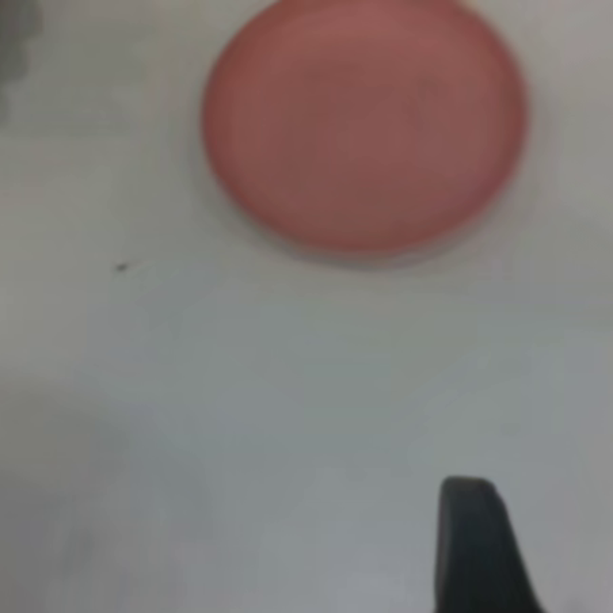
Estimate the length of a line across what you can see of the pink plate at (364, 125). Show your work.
True size ≈ 19.8 cm
Edge pixels: (202, 128), (526, 128)
Size in the image = 526 − 202 = 324 px
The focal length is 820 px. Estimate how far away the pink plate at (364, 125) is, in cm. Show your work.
Depth = focal length × true size ÷ size in the image = 820 × 19.8 ÷ 324 = 50.1 cm
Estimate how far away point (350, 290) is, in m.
0.481
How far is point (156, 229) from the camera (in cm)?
51.2
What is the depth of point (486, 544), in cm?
10.2
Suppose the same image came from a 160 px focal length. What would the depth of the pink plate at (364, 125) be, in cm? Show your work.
Depth = focal length × true size ÷ size in the image = 160 × 19.8 ÷ 324 = 9.8 cm
